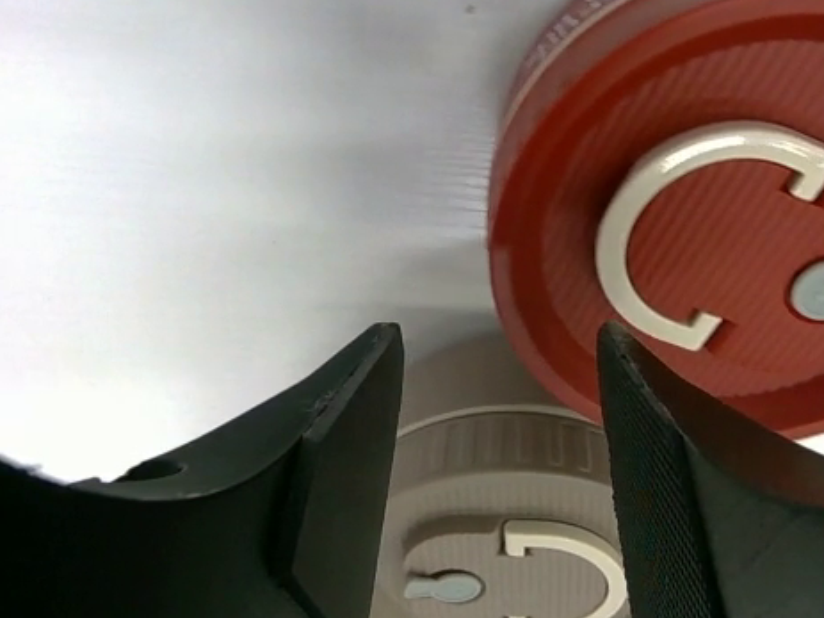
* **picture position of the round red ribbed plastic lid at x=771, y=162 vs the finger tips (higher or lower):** higher
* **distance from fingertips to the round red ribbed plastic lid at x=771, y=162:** 7 cm
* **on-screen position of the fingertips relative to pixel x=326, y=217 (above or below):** below
